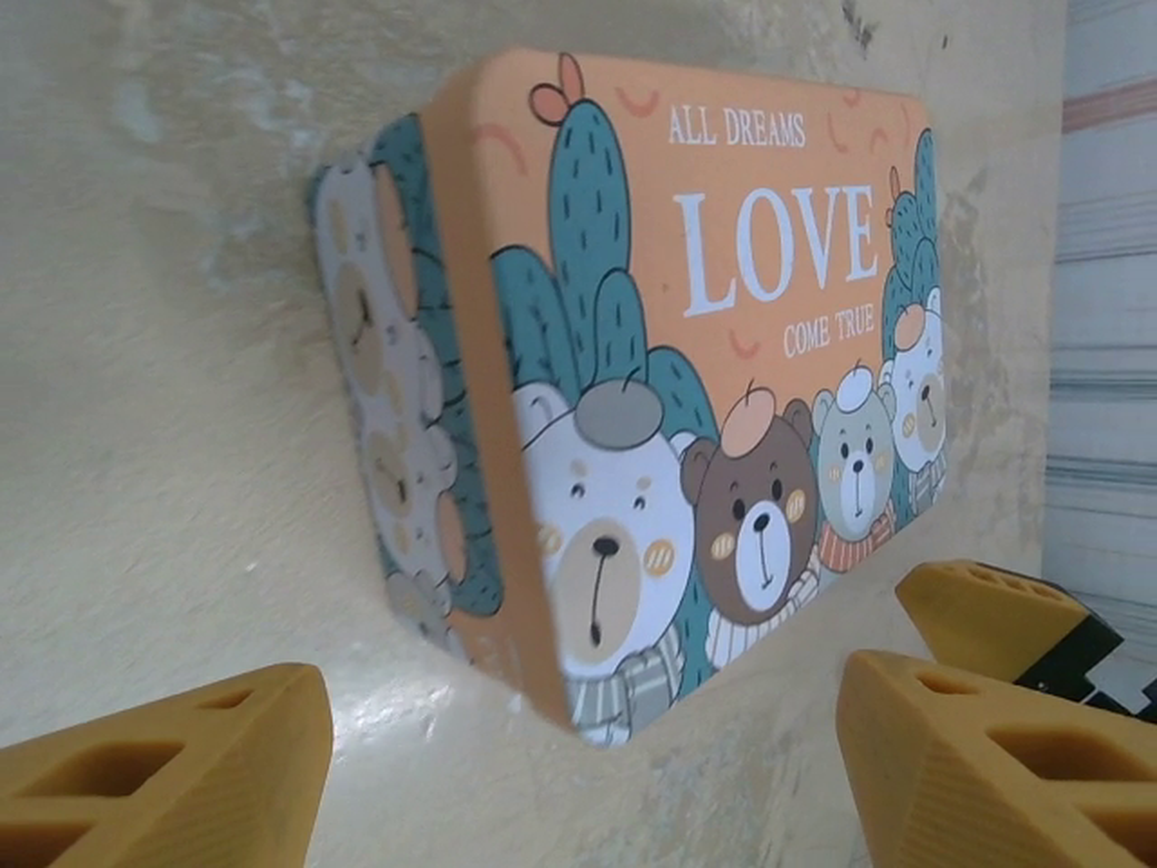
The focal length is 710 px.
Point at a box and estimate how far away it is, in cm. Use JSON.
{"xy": [633, 290], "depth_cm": 13.2}
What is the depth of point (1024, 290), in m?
0.495
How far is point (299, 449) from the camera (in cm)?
16.6
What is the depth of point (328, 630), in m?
0.173
